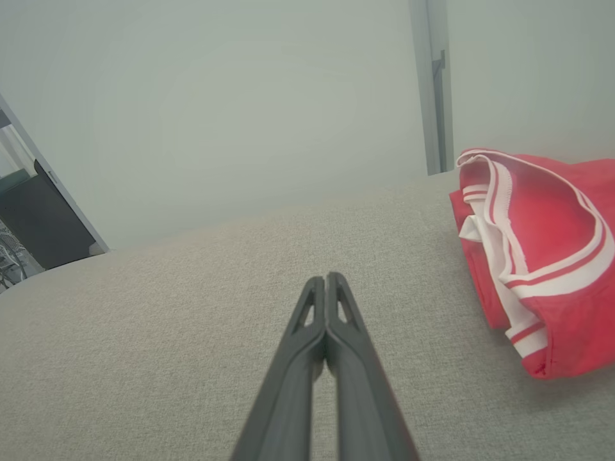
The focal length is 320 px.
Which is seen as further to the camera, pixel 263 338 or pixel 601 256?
pixel 263 338

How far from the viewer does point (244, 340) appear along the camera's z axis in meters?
0.278

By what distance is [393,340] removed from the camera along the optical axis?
0.233 meters

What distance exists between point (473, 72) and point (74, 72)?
88.6 cm

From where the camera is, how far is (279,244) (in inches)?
16.00

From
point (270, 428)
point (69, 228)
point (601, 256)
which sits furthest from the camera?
point (69, 228)

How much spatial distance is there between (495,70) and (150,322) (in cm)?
78.8

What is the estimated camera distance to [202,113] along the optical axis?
2.529ft

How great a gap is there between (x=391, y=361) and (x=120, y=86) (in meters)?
0.846

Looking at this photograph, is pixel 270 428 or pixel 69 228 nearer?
pixel 270 428

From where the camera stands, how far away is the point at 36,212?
1.429 meters

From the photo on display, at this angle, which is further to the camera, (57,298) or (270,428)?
(57,298)

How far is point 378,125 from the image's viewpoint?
0.742m

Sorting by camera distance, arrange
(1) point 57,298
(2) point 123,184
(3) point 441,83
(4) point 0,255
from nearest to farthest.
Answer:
(1) point 57,298 < (3) point 441,83 < (2) point 123,184 < (4) point 0,255

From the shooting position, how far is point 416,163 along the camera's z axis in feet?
2.532

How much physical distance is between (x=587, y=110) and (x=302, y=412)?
93.2cm

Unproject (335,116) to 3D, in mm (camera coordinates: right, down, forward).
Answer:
(64, -260, 745)

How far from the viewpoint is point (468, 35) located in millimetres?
648

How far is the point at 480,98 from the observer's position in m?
0.693

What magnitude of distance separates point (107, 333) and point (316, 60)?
25.12 inches

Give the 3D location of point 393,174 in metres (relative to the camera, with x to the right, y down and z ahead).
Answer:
(0.212, -0.139, 0.788)

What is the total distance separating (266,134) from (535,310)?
0.713 m

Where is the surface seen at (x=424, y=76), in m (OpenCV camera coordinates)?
(0.251, -0.330, 0.690)
